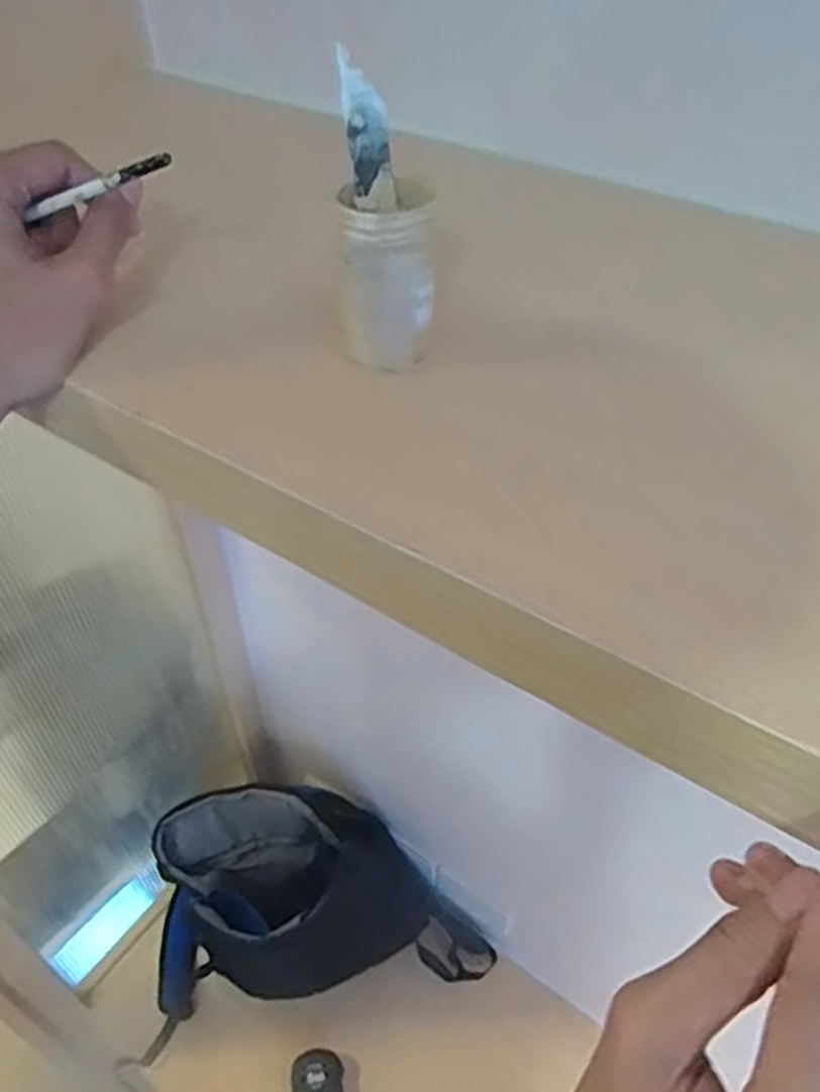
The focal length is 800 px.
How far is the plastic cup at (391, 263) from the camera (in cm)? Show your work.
Edges: (397, 177), (399, 371)
Physical size ≈ 7.7 cm
Size in the image = √((399 - 397)² + (371 - 177)²) = 194 px
Depth = focal length × physical size / size in the image = 800 × 7.7 / 194 = 31.8 cm
